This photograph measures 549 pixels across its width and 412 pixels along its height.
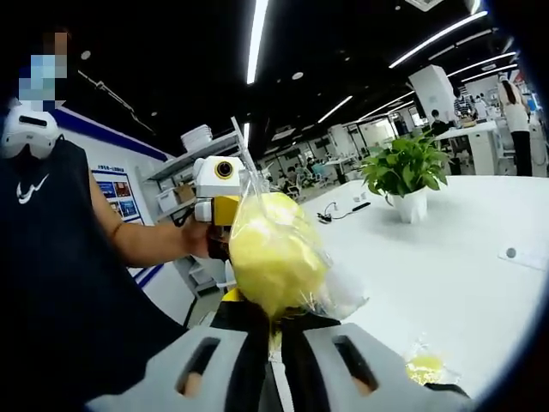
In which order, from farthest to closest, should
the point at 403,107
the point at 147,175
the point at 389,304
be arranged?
1. the point at 403,107
2. the point at 147,175
3. the point at 389,304

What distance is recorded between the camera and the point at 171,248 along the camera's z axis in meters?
0.296

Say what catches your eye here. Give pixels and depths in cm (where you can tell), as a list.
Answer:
- clear plastic bag [329,287]
- white table [447,258]
- cable [325,217]
- soft yellow silicone block [269,254]
- potted green plant [407,172]: 43.9 cm

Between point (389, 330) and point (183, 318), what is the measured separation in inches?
89.13

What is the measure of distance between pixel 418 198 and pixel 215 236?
643 millimetres

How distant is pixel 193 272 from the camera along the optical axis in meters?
2.272

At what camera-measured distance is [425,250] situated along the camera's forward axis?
385mm

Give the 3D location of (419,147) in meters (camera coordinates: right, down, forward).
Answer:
(0.480, -0.186, 0.444)

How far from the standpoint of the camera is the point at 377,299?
338mm

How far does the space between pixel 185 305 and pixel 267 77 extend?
376.2 centimetres

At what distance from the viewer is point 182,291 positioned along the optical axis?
195.3 centimetres

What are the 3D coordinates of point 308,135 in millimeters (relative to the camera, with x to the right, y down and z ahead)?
(1108, -2305, 5815)

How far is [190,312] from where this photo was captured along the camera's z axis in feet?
6.051

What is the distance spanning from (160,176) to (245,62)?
2029 millimetres

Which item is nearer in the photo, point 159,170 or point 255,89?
point 159,170

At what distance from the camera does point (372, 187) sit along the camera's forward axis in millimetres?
635

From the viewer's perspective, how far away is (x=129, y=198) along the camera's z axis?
5.471ft
